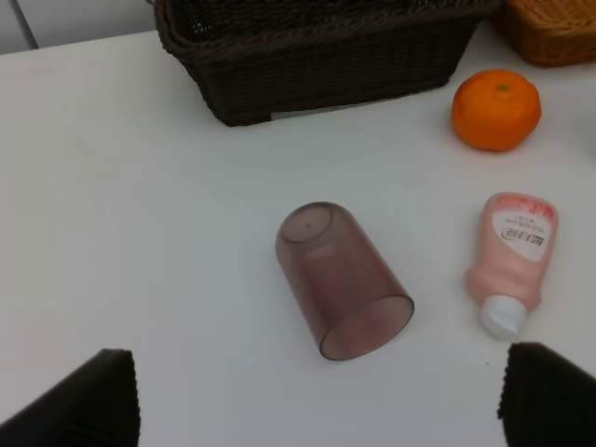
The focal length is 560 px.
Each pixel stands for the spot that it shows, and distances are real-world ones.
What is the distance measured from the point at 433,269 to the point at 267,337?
12.7cm

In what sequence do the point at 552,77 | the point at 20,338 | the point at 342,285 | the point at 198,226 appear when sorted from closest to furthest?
the point at 342,285 < the point at 20,338 < the point at 198,226 < the point at 552,77

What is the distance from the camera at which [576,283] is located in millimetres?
390

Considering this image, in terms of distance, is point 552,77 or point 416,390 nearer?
point 416,390

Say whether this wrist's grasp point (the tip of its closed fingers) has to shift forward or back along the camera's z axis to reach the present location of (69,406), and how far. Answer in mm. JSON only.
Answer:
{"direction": "back", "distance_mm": 30}

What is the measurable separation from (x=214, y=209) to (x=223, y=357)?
0.416 feet

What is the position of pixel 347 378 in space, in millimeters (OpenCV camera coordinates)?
(28, 94, 352)

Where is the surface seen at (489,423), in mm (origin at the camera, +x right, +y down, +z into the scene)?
(108, 114, 331)

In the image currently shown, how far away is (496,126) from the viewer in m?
0.44

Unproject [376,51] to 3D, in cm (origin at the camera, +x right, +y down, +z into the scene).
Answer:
(6.0, -14.2, 46.0)

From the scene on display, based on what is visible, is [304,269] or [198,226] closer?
[304,269]

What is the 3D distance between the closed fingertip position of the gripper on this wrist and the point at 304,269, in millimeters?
227

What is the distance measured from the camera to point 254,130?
0.50 metres

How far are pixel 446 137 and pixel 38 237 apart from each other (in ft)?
1.11

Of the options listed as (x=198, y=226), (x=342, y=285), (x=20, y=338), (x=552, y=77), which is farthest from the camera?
(x=552, y=77)

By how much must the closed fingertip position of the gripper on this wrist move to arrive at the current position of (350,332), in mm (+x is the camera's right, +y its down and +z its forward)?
(26, 35, 223)

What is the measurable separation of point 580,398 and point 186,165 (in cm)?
41.4

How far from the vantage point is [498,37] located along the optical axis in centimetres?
57.5

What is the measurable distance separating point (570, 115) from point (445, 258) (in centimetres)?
20.0

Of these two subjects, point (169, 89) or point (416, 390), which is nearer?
point (416, 390)

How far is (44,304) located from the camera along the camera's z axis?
1.283 feet

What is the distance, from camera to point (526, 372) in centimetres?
11.1

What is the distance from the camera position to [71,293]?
1.299ft

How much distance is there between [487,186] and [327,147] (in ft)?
0.44

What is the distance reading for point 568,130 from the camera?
0.49 metres

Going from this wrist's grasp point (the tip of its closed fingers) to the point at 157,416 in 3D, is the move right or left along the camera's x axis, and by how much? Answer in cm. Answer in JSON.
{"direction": "left", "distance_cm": 9.0}

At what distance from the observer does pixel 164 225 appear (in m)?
0.43
